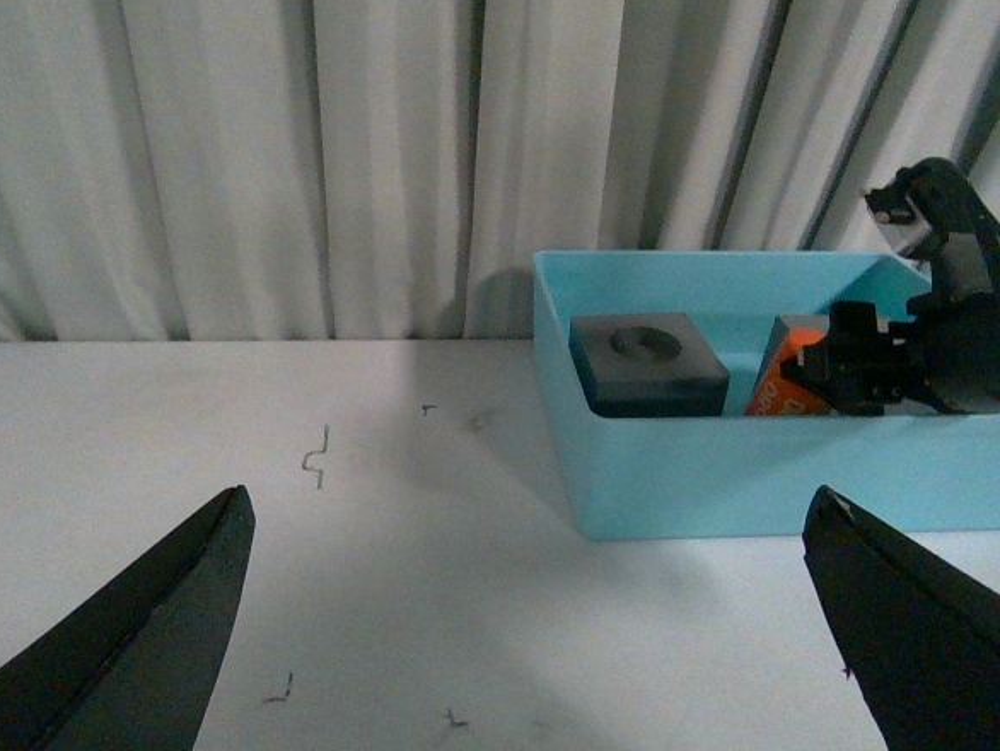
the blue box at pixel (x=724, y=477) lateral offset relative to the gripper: 15.3 cm to the right
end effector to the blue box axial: 23.5 cm
